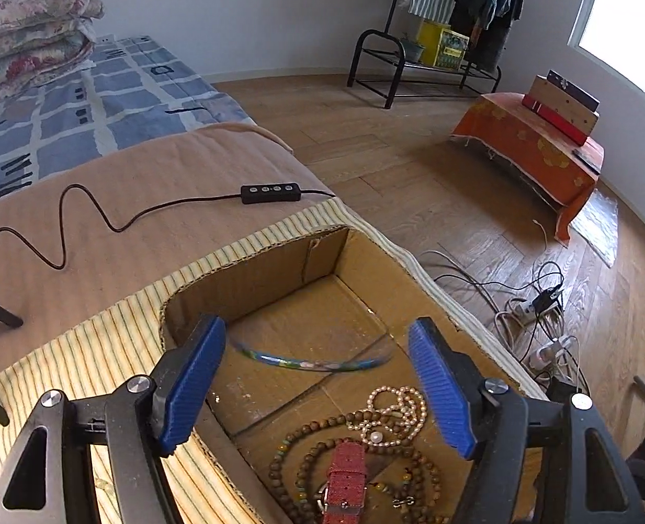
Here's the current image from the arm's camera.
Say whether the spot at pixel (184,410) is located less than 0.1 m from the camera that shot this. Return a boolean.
True
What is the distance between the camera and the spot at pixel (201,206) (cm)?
Roughly 33.1 cm.
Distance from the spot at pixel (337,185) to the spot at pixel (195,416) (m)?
Roughly 0.930 m.
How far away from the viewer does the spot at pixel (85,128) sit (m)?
Roughly 0.419 m.
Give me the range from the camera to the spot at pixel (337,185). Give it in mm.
Roughly 964 mm.
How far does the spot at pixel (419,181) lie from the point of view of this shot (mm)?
Roughly 1078 mm.
